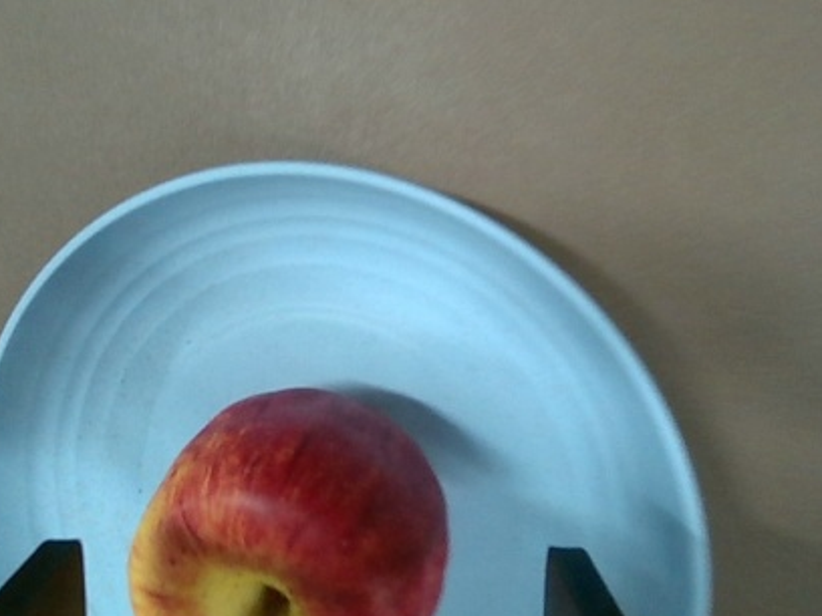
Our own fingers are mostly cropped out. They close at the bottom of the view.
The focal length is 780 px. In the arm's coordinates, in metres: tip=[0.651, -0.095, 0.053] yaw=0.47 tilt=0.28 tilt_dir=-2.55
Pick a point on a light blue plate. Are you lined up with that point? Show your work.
Light blue plate: pixel (244, 278)
Going straight down, the gripper lands at: (315, 591)
Gap right in the image ≈ -0.035 m
Gap up in the image ≈ 0.061 m
Image right, in the arm's axes = (cos(yaw), sin(yaw)) = (cos(0.47), sin(0.47)) = (0.892, 0.453)
Image up, in the arm's axes = (-sin(yaw), cos(yaw)) = (-0.453, 0.892)
Move = gap right × image right + gap up × image up = -0.035 × (0.892, 0.453) + 0.061 × (-0.453, 0.892) = (-0.059, 0.039) m
New position = tip + move = (0.651, -0.095) + (-0.059, 0.039) = (0.592, -0.056) m
Distance to move = √((-0.059)² + 0.039²) = 0.071 m
Lined up (within 0.02 m)? 0.071 ≥ 0.02, so no
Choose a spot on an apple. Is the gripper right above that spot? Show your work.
Apple: pixel (289, 550)
Going straight down, the gripper lands at: (315, 591)
Gap right in the image ≈ -0.003 m
Gap up in the image ≈ 0.013 m
Image right, in the arm's axes = (cos(yaw), sin(yaw)) = (cos(0.47), sin(0.47)) = (0.892, 0.453)
Image up, in the arm's axes = (-sin(yaw), cos(yaw)) = (-0.453, 0.892)
Move = gap right × image right + gap up × image up = -0.003 × (0.892, 0.453) + 0.013 × (-0.453, 0.892) = (-0.009, 0.010) m
New position = tip + move = (0.651, -0.095) + (-0.009, 0.010) = (0.642, -0.085) m
Distance to move = √((-0.009)² + 0.010²) = 0.013 m
Lined up (within 0.02 m)? 0.013 < 0.02, so yes
